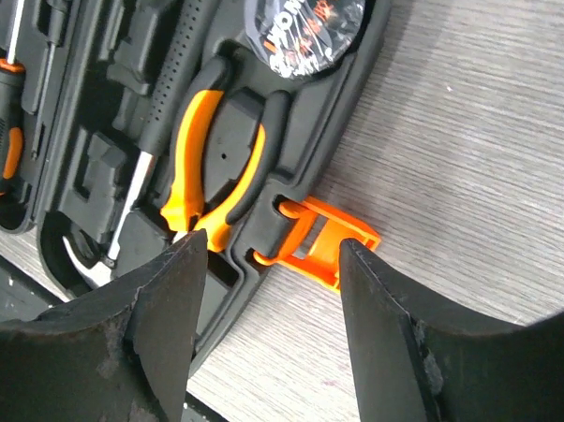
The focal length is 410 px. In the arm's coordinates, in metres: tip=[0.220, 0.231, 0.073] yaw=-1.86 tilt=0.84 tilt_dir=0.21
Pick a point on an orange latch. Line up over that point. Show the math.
Orange latch: at (317, 267)
Spot straight below the gripper: (320, 220)
Offset right in the picture ≈ -0.002 m
Offset up in the picture ≈ -0.024 m
Picture right, in the arm's axes = (cos(yaw), sin(yaw)) = (cos(-1.86), sin(-1.86)) = (-0.285, -0.958)
Picture up, in the arm's axes = (-sin(yaw), cos(yaw)) = (0.958, -0.285)
Move = offset right × picture right + offset up × picture up = -0.002 × (-0.285, -0.958) + (-0.024) × (0.958, -0.285) = (-0.022, 0.009) m
Goal = tip + move = (0.220, 0.231) + (-0.022, 0.009) = (0.198, 0.240) m
Distance to move = √((-0.022)² + 0.009²) = 0.024 m
Already lined up (within 0.02 m)? 0.024 ≥ 0.02, so no
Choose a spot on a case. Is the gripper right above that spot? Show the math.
Case: at (146, 24)
Spot straight below the gripper: (320, 220)
Offset right in the picture ≈ -0.087 m
Offset up in the picture ≈ 0.093 m
Picture right, in the arm's axes = (cos(yaw), sin(yaw)) = (cos(-1.86), sin(-1.86)) = (-0.285, -0.958)
Picture up, in the arm's axes = (-sin(yaw), cos(yaw)) = (0.958, -0.285)
Move = offset right × picture right + offset up × picture up = -0.087 × (-0.285, -0.958) + 0.093 × (0.958, -0.285) = (0.114, 0.057) m
Goal = tip + move = (0.220, 0.231) + (0.114, 0.057) = (0.334, 0.288) m
Distance to move = √(0.114² + 0.057²) = 0.127 m
Lined up (within 0.02 m)? 0.127 ≥ 0.02, so no
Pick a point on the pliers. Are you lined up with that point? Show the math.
Pliers: at (182, 211)
Spot straight below the gripper: (320, 220)
Offset right in the picture ≈ -0.070 m
Offset up in the picture ≈ 0.000 m
Picture right, in the arm's axes = (cos(yaw), sin(yaw)) = (cos(-1.86), sin(-1.86)) = (-0.285, -0.958)
Picture up, in the arm's axes = (-sin(yaw), cos(yaw)) = (0.958, -0.285)
Move = offset right × picture right + offset up × picture up = -0.070 × (-0.285, -0.958) + 0.000 × (0.958, -0.285) = (0.020, 0.067) m
Goal = tip + move = (0.220, 0.231) + (0.020, 0.067) = (0.240, 0.298) m
Distance to move = √(0.020² + 0.067²) = 0.070 m
Lined up (within 0.02 m)? 0.070 ≥ 0.02, so no
